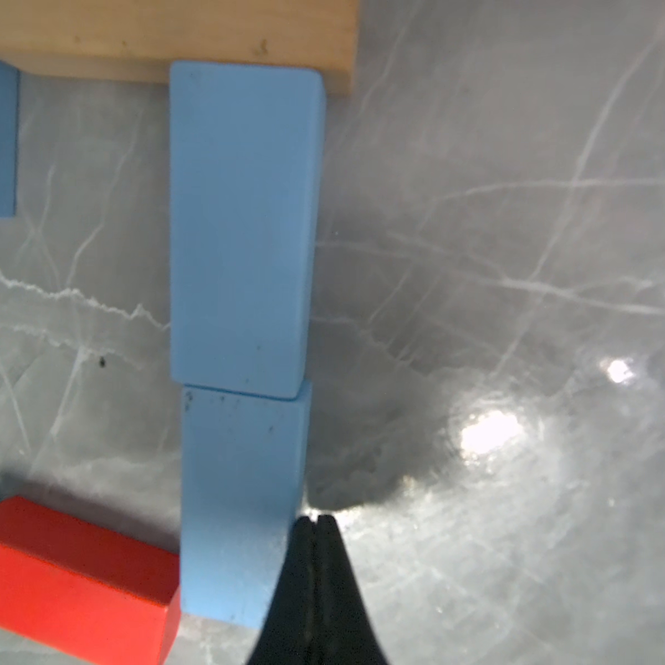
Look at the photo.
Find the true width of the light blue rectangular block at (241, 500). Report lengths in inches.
About 1.2in across.
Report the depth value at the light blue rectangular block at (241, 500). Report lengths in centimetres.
It's roughly 9.0cm from the lens.
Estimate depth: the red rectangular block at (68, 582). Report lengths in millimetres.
The camera is 100mm from the red rectangular block at (68, 582).
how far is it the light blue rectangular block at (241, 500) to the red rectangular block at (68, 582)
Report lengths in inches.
approx 2.2in
